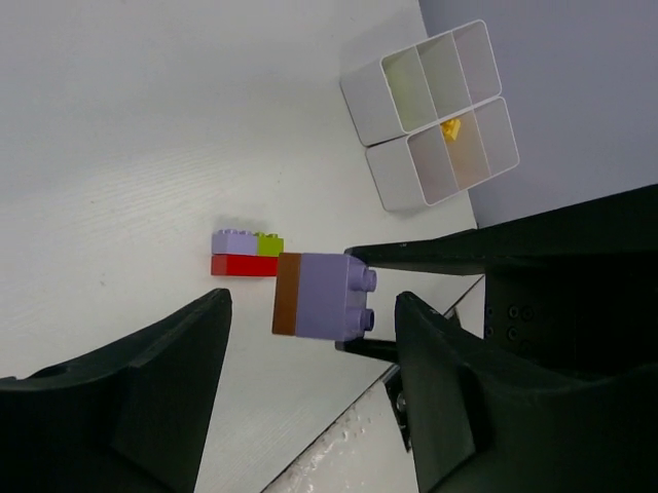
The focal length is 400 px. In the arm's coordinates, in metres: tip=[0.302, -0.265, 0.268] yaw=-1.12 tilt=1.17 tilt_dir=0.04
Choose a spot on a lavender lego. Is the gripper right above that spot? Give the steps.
Lavender lego: pixel (336, 281)
Spot straight below the gripper: (310, 298)
Error right in the picture ≈ 0.002 m
Error up in the picture ≈ 0.006 m
Picture right, in the arm's axes = (cos(yaw), sin(yaw)) = (cos(-1.12), sin(-1.12)) = (0.436, -0.900)
Picture up, in the arm's axes = (-sin(yaw), cos(yaw)) = (0.900, 0.436)
Move = error right · picture right + error up · picture up = 0.002 · (0.436, -0.900) + 0.006 · (0.900, 0.436) = (0.006, 0.001) m
Target = tip + move = (0.302, -0.265) + (0.006, 0.001) = (0.308, -0.264) m
Length of the move = √(0.006² + 0.001²) = 0.006 m
Lined up (within 0.02 m)? 0.006 < 0.02, so yes
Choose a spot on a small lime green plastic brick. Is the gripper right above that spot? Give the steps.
Small lime green plastic brick: pixel (270, 245)
Spot straight below the gripper: (310, 298)
Error right in the picture ≈ 0.130 m (measured in the arm's xy plane; from this camera angle, the point appears left of the landing spot)
Error up in the picture ≈ 0.054 m
Picture right, in the arm's axes = (cos(yaw), sin(yaw)) = (cos(-1.12), sin(-1.12)) = (0.436, -0.900)
Picture up, in the arm's axes = (-sin(yaw), cos(yaw)) = (0.900, 0.436)
Move = error right · picture right + error up · picture up = 0.130 · (0.436, -0.900) + 0.054 · (0.900, 0.436) = (0.105, -0.093) m
Target = tip + move = (0.302, -0.265) + (0.105, -0.093) = (0.407, -0.358) m
Length of the move = √(0.105² + (-0.093)²) = 0.140 m
Lined up (within 0.02 m)? 0.140 ≥ 0.02, so no
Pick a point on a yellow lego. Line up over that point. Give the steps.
Yellow lego: pixel (450, 127)
Spot straight below the gripper: (310, 298)
Error right in the picture ≈ 0.348 m
Error up in the picture ≈ 0.220 m
Picture right, in the arm's axes = (cos(yaw), sin(yaw)) = (cos(-1.12), sin(-1.12)) = (0.436, -0.900)
Picture up, in the arm's axes = (-sin(yaw), cos(yaw)) = (0.900, 0.436)
Move = error right · picture right + error up · picture up = 0.348 · (0.436, -0.900) + 0.220 · (0.900, 0.436) = (0.350, -0.217) m
Target = tip + move = (0.302, -0.265) + (0.350, -0.217) = (0.652, -0.482) m
Length of the move = √(0.350² + (-0.217)²) = 0.412 m
Lined up before the move (within 0.02 m)? 0.412 ≥ 0.02, so no
